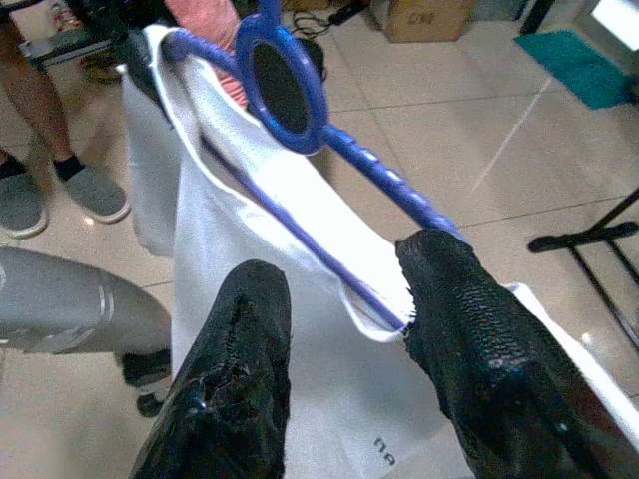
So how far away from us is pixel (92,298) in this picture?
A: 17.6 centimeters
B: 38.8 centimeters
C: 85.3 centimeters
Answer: B
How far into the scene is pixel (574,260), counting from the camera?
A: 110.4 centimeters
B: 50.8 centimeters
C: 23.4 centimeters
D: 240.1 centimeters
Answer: A
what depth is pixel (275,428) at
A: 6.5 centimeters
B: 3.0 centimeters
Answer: A
